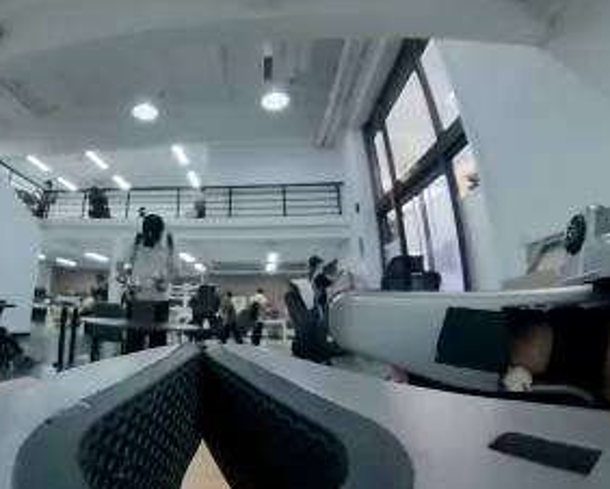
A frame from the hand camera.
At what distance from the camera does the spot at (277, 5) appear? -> 1.57 meters
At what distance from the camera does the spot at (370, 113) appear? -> 6.54 meters
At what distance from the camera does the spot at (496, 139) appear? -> 2.84 meters
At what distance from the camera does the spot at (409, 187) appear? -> 5.19 meters
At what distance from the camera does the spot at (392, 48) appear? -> 4.72 meters
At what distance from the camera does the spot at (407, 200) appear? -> 5.45 meters
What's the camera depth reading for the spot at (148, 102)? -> 6.15 meters
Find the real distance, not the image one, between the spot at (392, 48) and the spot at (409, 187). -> 2.15 meters
